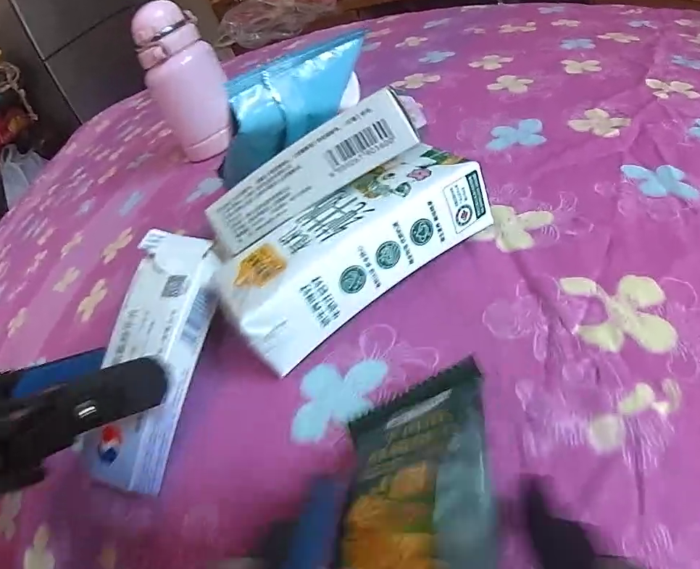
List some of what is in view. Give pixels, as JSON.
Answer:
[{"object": "green cracker packet", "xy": [411, 526]}]

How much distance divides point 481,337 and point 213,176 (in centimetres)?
28.7

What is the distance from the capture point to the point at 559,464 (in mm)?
119

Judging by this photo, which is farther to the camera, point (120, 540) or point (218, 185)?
point (218, 185)

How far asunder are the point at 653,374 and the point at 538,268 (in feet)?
0.221

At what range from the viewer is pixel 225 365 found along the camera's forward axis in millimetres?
203

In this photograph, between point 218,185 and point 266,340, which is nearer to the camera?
point 266,340

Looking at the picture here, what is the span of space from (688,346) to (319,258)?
0.142 meters

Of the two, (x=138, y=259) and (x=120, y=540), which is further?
(x=138, y=259)

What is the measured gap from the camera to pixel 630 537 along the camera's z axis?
9.4cm

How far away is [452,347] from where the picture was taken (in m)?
0.164

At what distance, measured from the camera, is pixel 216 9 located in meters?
1.736

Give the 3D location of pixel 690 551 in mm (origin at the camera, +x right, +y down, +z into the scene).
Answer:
(97, 74, 83)

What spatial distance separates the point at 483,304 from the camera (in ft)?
0.568

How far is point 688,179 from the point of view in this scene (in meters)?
0.185

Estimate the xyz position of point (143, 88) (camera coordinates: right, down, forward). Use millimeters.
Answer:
(-926, -888, 1688)

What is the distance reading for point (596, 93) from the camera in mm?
274
